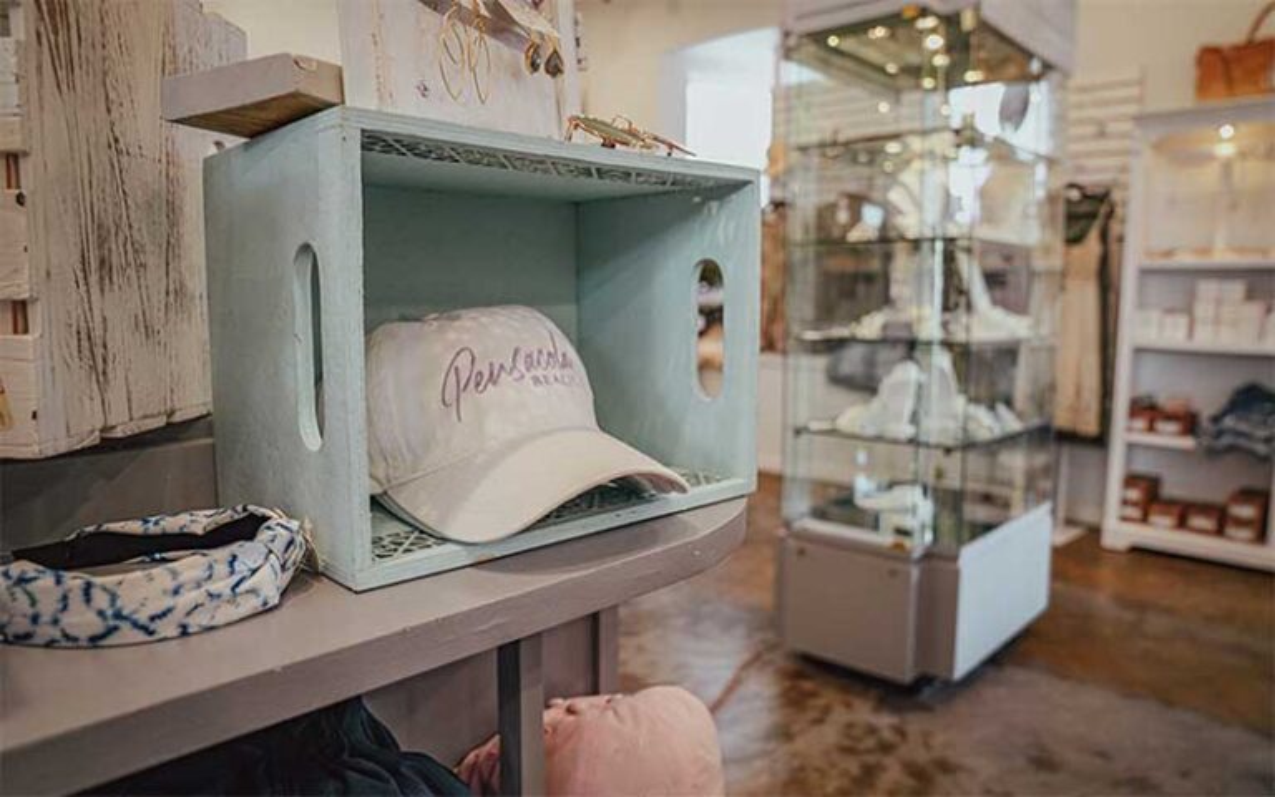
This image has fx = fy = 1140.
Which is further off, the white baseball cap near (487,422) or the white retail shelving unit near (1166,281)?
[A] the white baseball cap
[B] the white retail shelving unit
B
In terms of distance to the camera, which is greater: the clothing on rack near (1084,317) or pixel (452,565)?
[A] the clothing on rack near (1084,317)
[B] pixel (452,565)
A
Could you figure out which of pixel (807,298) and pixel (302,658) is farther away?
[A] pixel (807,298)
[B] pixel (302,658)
A
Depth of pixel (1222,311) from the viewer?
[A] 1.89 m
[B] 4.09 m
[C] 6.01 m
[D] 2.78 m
B
